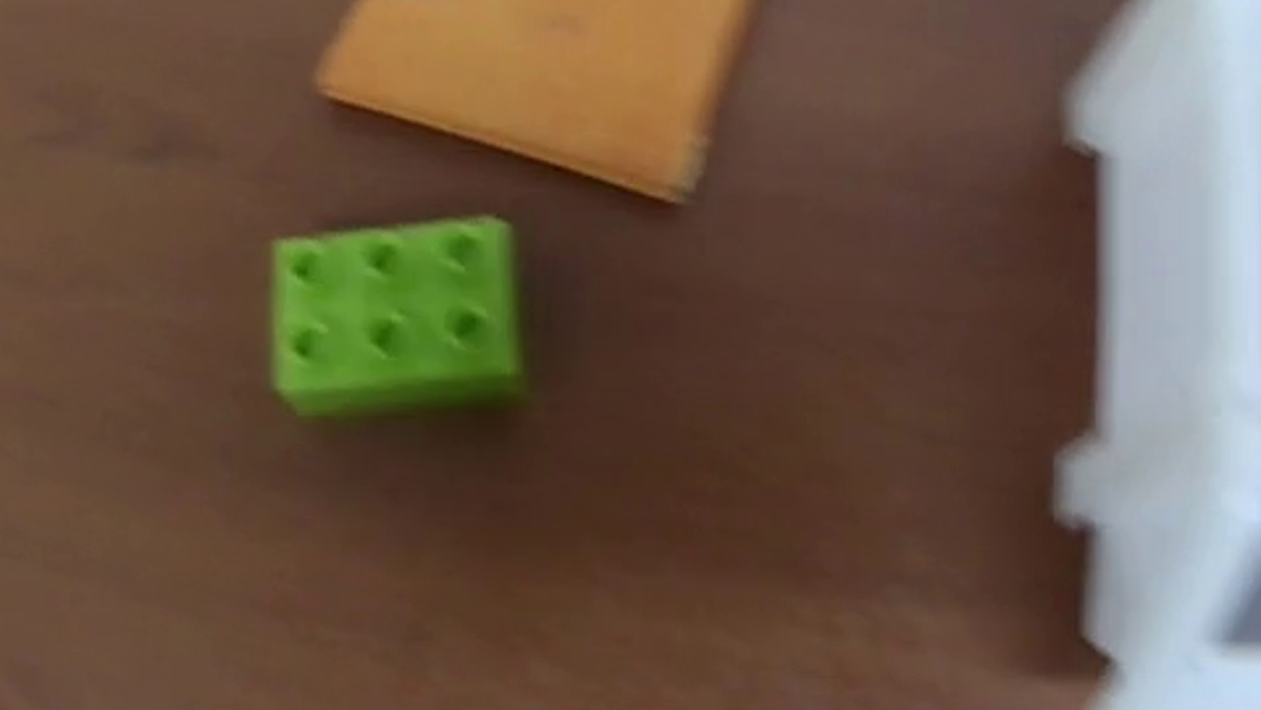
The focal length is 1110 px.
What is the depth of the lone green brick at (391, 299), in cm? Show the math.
Real size ≈ 3.7 cm
Edge pixels: (386, 227), (401, 411)
Size in the image = sqrt((401 - 386)^2 + (411 - 227)^2) = 185 px
Distance from the camera = focal length * real size / size in the image = 1110 * 3.7 / 185 = 22.2 cm
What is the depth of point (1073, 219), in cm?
24.9
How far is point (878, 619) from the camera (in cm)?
21.9
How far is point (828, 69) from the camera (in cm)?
25.5
